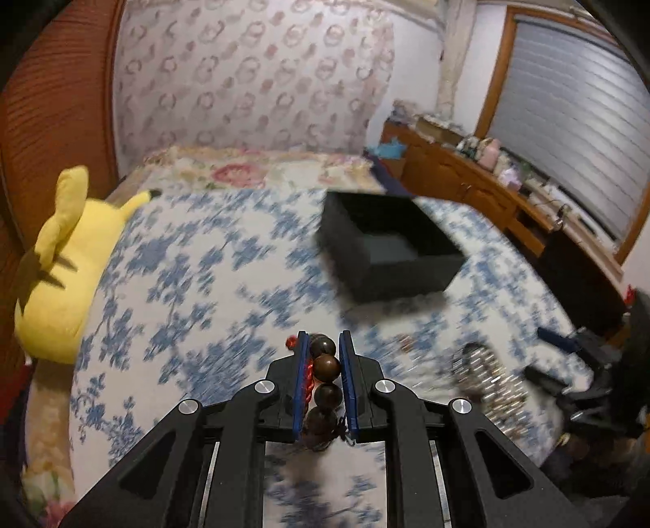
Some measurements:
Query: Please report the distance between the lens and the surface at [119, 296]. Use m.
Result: 0.185 meters
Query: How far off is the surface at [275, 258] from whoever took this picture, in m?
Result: 0.265 meters
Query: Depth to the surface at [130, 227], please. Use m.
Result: 0.255 meters
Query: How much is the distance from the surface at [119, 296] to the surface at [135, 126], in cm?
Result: 212.4 centimeters
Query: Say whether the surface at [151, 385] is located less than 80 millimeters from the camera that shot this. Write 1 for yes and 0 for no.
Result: 0
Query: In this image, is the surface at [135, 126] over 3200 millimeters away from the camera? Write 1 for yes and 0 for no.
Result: 0
